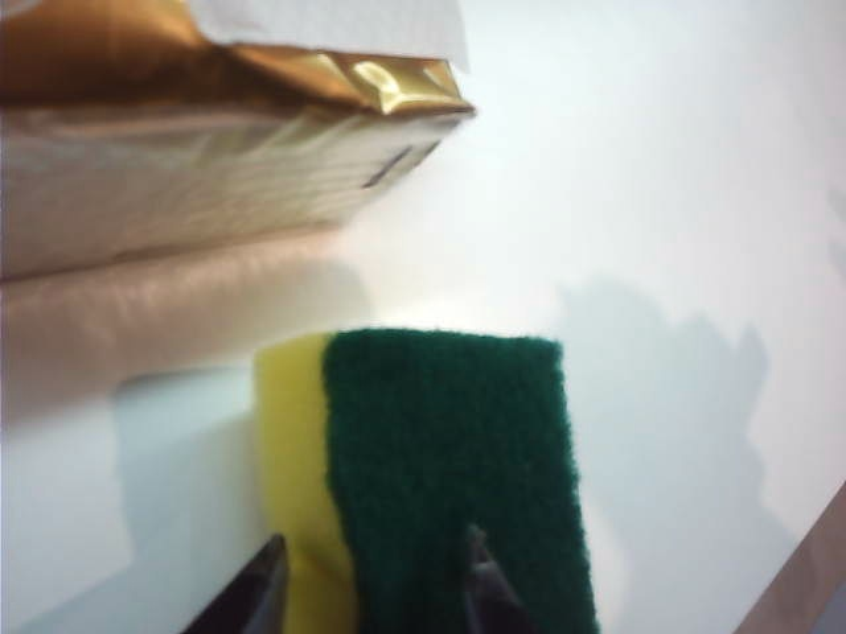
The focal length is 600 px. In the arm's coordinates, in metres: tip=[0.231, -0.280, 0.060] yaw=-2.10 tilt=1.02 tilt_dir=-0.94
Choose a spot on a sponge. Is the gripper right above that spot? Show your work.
Sponge: pixel (403, 436)
Where the gripper would land: (375, 558)
Offset right in the picture ~ -0.001 m
Offset up in the picture ~ 0.018 m
Picture right, in the arm's axes = (cos(yaw), sin(yaw)) = (cos(-2.10), sin(-2.10)) = (-0.505, -0.863)
Picture up, in the arm's axes = (-sin(yaw), cos(yaw)) = (0.863, -0.505)
Move = offset right * picture right + offset up * picture up = -0.001 * (-0.505, -0.863) + 0.018 * (0.863, -0.505) = (0.016, -0.008) m
Goal = tip + move = (0.231, -0.280) + (0.016, -0.008) = (0.247, -0.288) m
Length of the move = sqrt(0.016**2 + (-0.008)**2) = 0.018 m
Lined up (within 0.02 m)? 0.018 < 0.02, so yes
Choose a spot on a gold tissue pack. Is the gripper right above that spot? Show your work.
Gold tissue pack: pixel (156, 139)
Where the gripper would land: (375, 558)
Offset right in the picture ~ -0.044 m
Offset up in the picture ~ 0.050 m
Picture right, in the arm's axes = (cos(yaw), sin(yaw)) = (cos(-2.10), sin(-2.10)) = (-0.505, -0.863)
Picture up, in the arm's axes = (-sin(yaw), cos(yaw)) = (0.863, -0.505)
Move = offset right * picture right + offset up * picture up = -0.044 * (-0.505, -0.863) + 0.050 * (0.863, -0.505) = (0.065, 0.013) m
Goal = tip + move = (0.231, -0.280) + (0.065, 0.013) = (0.296, -0.267) m
Length of the move = sqrt(0.065**2 + 0.013**2) = 0.066 m
Lined up (within 0.02 m)? 0.066 >= 0.02, so no
